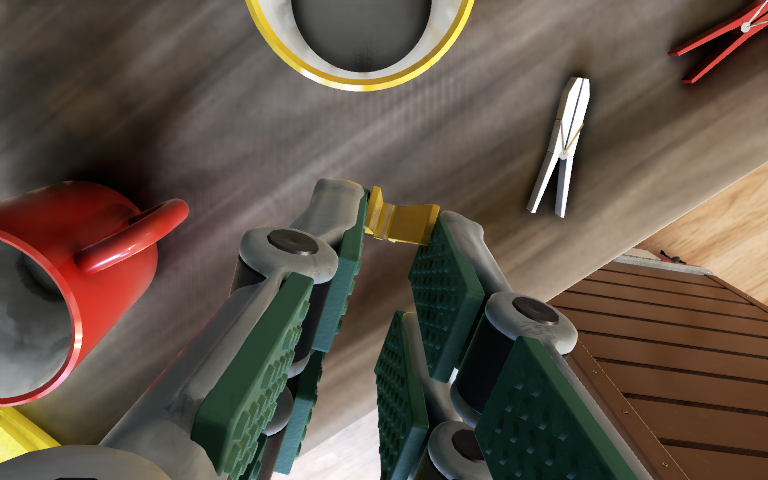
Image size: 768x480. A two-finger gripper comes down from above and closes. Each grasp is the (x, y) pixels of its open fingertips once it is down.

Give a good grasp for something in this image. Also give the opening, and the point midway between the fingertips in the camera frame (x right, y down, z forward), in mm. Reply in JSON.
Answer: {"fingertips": [[527, 141], [589, 152]], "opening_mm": 35, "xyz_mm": [94, -50, 290]}

